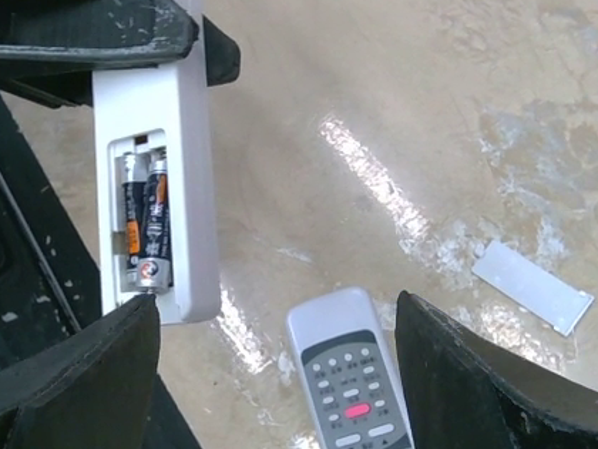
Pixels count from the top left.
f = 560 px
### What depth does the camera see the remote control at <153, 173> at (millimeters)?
around 180 mm

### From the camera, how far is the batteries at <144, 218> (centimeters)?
around 17.7 cm

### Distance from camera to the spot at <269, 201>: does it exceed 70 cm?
no

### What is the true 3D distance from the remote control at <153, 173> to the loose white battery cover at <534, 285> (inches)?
around 9.2 in

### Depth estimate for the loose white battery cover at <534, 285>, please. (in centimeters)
around 31.9 cm

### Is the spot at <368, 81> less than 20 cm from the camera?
no

